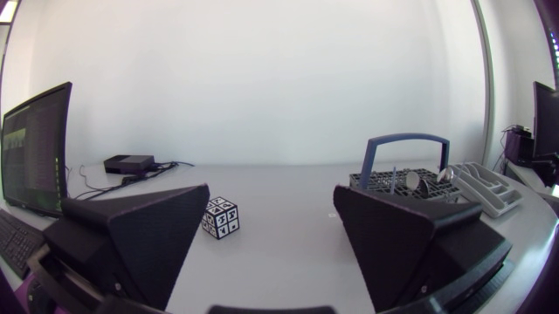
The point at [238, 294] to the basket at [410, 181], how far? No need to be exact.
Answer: 35 cm
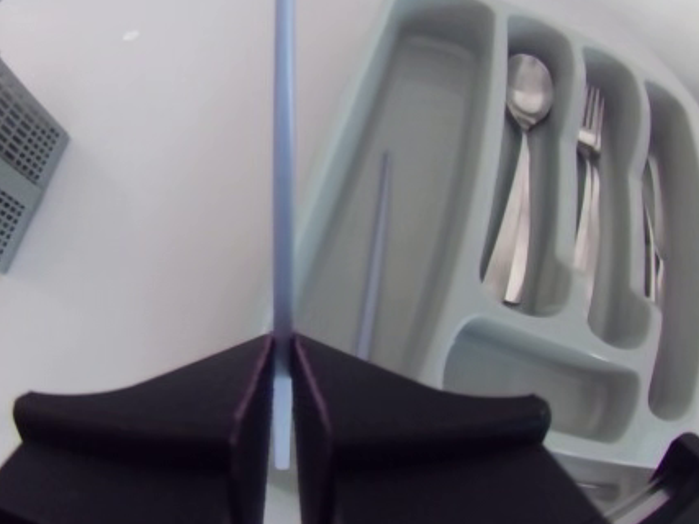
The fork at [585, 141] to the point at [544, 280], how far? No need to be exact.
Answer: 13 cm
